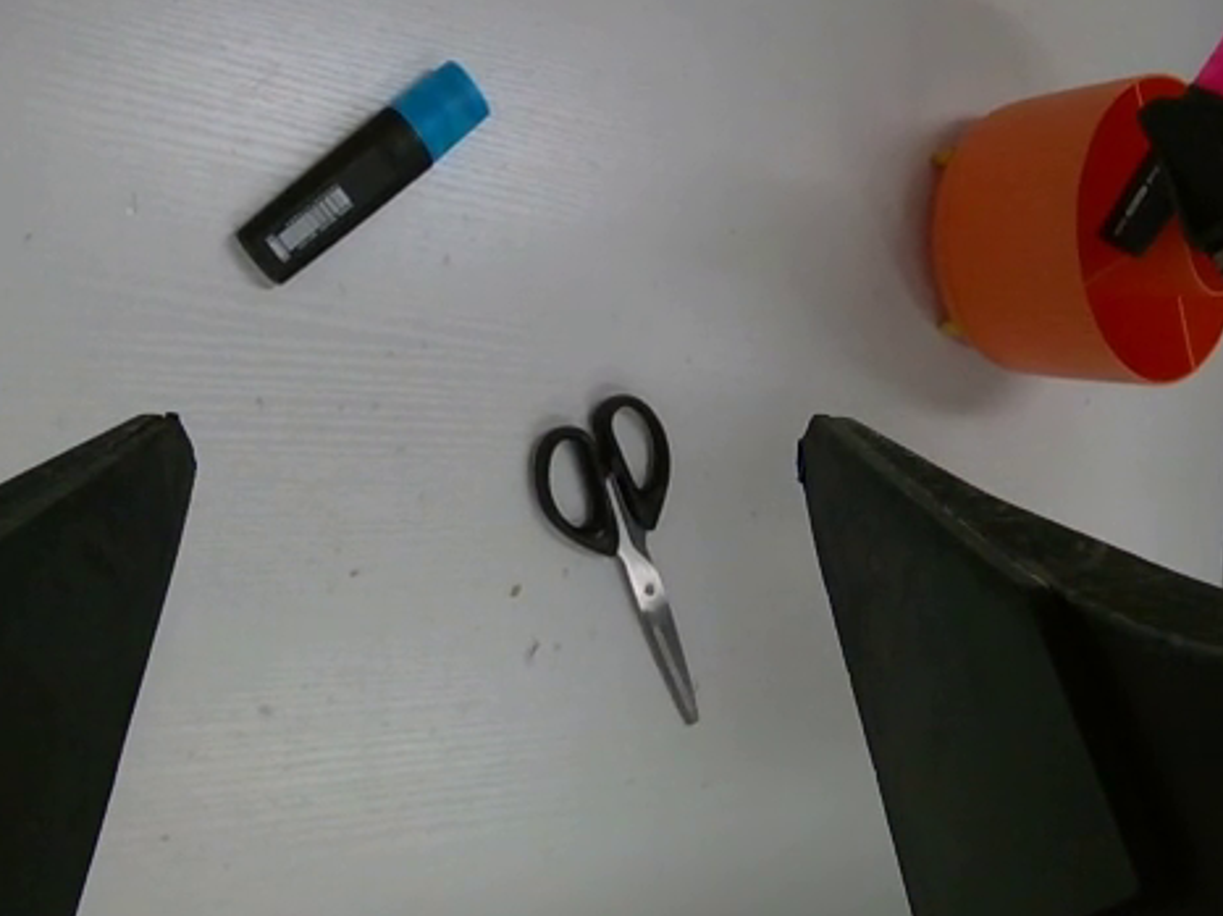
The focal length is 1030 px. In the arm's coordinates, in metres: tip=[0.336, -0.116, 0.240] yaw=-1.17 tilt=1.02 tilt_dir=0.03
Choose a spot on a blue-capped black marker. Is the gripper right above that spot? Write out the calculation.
Blue-capped black marker: pixel (418, 127)
Going straight down, the gripper lands at: (175, 389)
Error right in the image: about 0.082 m
Error up in the image: about 0.093 m
Image right, in the arm's axes = (cos(yaw), sin(yaw)) = (cos(-1.17), sin(-1.17)) = (0.390, -0.921)
Image up, in the arm's axes = (-sin(yaw), cos(yaw)) = (0.921, 0.390)
Move = error right * image right + error up * image up = 0.082 * (0.390, -0.921) + 0.093 * (0.921, 0.390) = (0.118, -0.039) m
Target = tip + move = (0.336, -0.116) + (0.118, -0.039) = (0.454, -0.155) m
Length of the move = sqrt(0.118^2 + (-0.039)^2) = 0.124 m
Lined up (within 0.02 m)? 0.124 >= 0.02, so no
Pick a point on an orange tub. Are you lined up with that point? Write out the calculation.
Orange tub: pixel (1032, 284)
Going straight down, the gripper lands at: (175, 389)
Error right in the image: about 0.367 m
Error up in the image: about 0.040 m
Image right, in the arm's axes = (cos(yaw), sin(yaw)) = (cos(-1.17), sin(-1.17)) = (0.390, -0.921)
Image up, in the arm's axes = (-sin(yaw), cos(yaw)) = (0.921, 0.390)
Move = error right * image right + error up * image up = 0.367 * (0.390, -0.921) + 0.040 * (0.921, 0.390) = (0.180, -0.322) m
Target = tip + move = (0.336, -0.116) + (0.180, -0.322) = (0.516, -0.438) m
Length of the move = sqrt(0.180^2 + (-0.322)^2) = 0.369 m
Lined up (within 0.02 m)? 0.369 >= 0.02, so no
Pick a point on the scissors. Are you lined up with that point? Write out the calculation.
Scissors: pixel (623, 499)
Going straight down, the gripper lands at: (175, 389)
Error right in the image: about 0.183 m
Error up in the image: about -0.052 m
Image right, in the arm's axes = (cos(yaw), sin(yaw)) = (cos(-1.17), sin(-1.17)) = (0.390, -0.921)
Image up, in the arm's axes = (-sin(yaw), cos(yaw)) = (0.921, 0.390)
Move = error right * image right + error up * image up = 0.183 * (0.390, -0.921) + (-0.052) * (0.921, 0.390) = (0.023, -0.189) m
Target = tip + move = (0.336, -0.116) + (0.023, -0.189) = (0.359, -0.305) m
Length of the move = sqrt(0.023^2 + (-0.189)^2) = 0.190 m
Lined up (within 0.02 m)? 0.190 >= 0.02, so no
